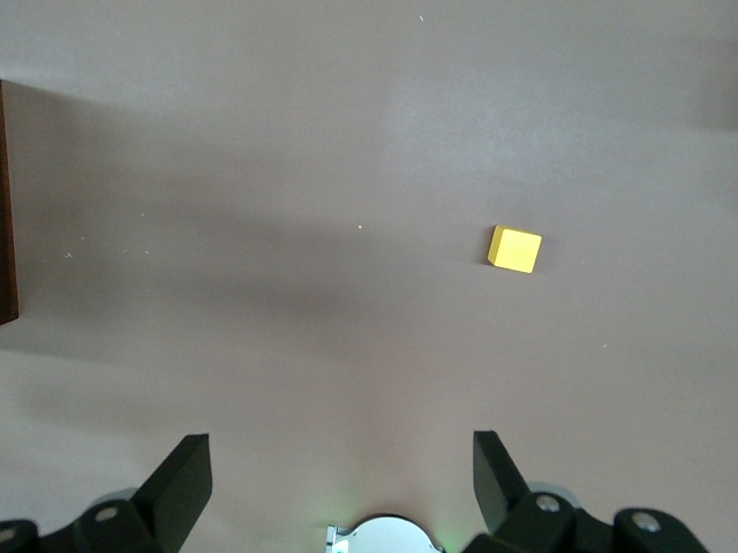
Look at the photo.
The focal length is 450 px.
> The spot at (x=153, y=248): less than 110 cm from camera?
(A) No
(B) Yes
B
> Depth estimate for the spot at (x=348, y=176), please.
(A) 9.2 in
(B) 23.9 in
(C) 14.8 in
B
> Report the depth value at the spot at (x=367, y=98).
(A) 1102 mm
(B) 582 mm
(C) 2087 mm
B
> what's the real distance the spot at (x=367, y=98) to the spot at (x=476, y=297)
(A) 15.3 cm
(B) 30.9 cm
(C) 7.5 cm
B
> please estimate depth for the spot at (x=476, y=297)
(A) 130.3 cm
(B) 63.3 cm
B
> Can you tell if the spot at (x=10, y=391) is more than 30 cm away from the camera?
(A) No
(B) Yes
B
